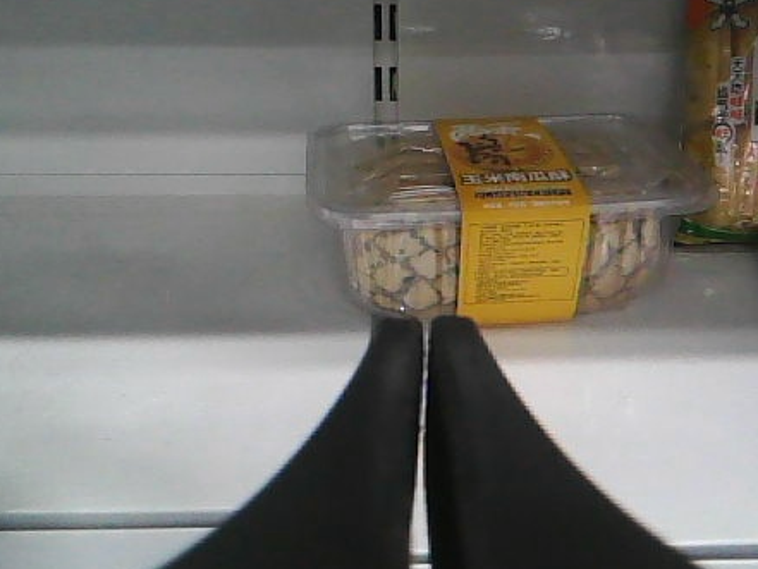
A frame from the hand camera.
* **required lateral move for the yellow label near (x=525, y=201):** Right.
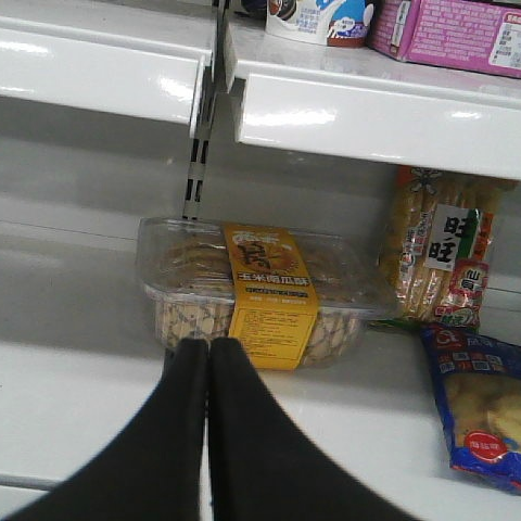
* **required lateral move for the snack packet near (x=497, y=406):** Right.
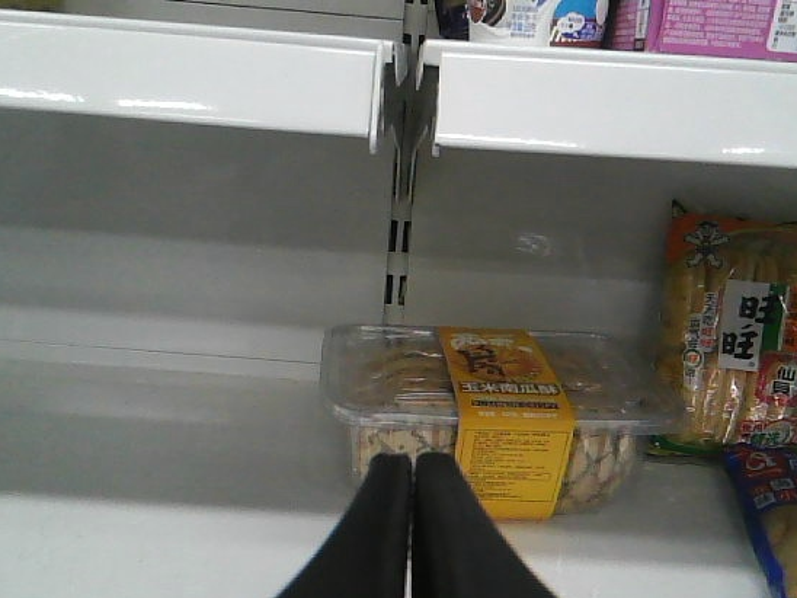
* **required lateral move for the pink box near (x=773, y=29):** Right.
